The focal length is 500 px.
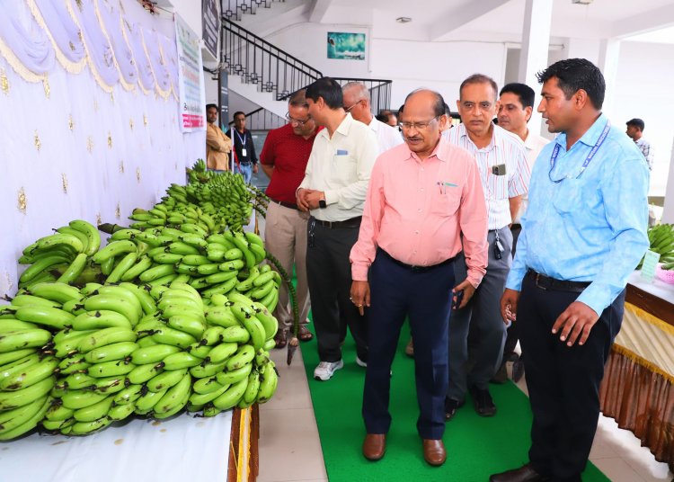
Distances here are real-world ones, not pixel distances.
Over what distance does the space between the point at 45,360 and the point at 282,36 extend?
13.6m

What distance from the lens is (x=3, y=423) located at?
1140mm

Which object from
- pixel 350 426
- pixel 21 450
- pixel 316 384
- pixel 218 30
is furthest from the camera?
pixel 218 30

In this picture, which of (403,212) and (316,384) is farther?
(316,384)

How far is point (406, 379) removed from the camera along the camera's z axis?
10.5ft

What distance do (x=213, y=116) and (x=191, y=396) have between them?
6445mm

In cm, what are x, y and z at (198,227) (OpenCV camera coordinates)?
(-61, -6, 217)

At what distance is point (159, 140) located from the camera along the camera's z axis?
3643 millimetres

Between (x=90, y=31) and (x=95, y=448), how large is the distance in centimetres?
194

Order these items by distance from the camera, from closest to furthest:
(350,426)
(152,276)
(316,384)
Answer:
(152,276) → (350,426) → (316,384)

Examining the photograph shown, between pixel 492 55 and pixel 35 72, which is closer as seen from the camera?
pixel 35 72

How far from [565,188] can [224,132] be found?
6.56m

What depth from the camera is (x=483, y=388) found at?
9.30 feet

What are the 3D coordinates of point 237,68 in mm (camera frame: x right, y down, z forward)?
(-2577, -4465, 12859)

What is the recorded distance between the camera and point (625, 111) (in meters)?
14.1

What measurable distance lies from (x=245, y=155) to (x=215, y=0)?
7.97ft

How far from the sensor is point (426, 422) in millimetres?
2342

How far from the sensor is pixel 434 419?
2312 mm

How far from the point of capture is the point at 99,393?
120 cm

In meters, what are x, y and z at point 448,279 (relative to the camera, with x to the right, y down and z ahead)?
(0.49, 0.17, 2.17)

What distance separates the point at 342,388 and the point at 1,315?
2.12 metres

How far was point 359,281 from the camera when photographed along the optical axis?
2.26 meters

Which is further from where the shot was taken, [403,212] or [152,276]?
[403,212]
